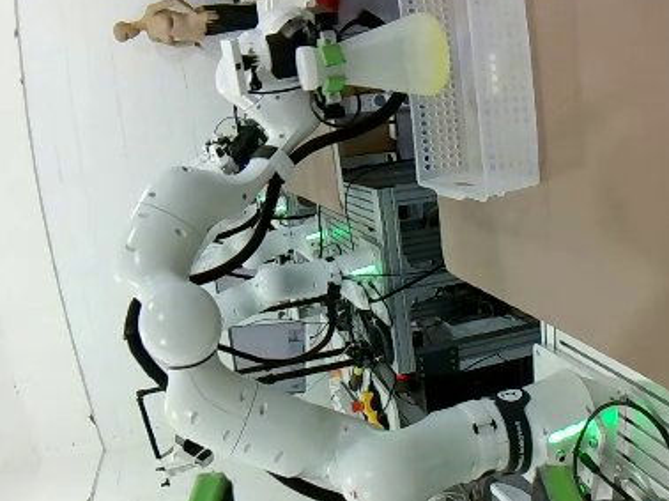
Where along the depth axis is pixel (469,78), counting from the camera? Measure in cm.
Approximately 82 cm.

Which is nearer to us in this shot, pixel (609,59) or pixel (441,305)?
Going with pixel (609,59).

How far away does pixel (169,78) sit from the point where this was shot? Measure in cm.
About 373 cm.

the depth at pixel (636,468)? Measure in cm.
Looks like 79 cm.

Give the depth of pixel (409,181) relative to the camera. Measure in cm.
Depth: 209 cm.

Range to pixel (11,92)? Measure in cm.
Its depth is about 350 cm.

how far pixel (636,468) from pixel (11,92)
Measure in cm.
About 384 cm.

